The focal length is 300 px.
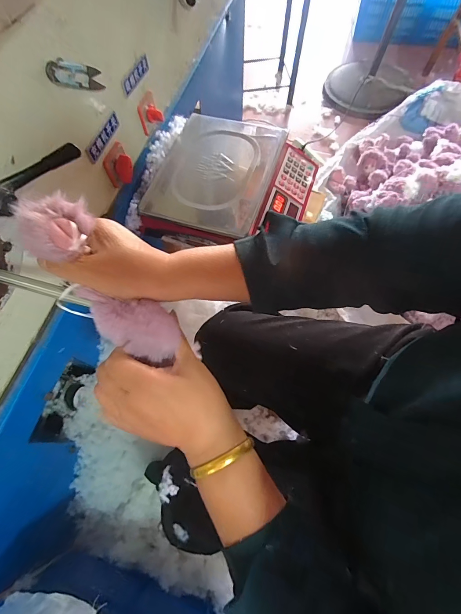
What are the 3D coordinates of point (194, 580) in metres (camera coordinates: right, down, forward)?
(-0.084, 0.627, 0.697)

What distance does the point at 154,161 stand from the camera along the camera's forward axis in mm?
629

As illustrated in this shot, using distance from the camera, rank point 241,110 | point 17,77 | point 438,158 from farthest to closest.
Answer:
point 241,110 → point 438,158 → point 17,77

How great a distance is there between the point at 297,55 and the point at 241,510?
1.749 meters

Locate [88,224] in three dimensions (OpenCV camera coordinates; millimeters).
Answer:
(-120, -70, 256)

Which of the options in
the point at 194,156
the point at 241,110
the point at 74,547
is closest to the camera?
the point at 194,156

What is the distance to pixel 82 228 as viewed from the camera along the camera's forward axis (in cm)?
25.2

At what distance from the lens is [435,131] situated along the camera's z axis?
3.669 ft

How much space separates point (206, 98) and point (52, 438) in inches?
58.03

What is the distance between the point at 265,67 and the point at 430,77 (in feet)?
2.843

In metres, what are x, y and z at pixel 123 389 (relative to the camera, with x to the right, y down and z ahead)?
(-0.089, 0.069, 0.251)

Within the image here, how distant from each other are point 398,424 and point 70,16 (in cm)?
61.0

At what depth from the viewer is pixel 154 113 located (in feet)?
2.009

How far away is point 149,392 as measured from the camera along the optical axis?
24.8cm

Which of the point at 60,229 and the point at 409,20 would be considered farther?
the point at 409,20

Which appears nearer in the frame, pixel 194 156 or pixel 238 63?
pixel 194 156

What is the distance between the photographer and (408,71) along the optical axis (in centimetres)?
157.7

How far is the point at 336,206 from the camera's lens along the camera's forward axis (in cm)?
115.0

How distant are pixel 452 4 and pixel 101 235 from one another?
7.307 ft

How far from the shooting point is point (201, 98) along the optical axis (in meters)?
1.384

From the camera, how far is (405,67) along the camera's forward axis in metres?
1.582

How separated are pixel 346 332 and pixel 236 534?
30.7cm

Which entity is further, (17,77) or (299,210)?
(299,210)
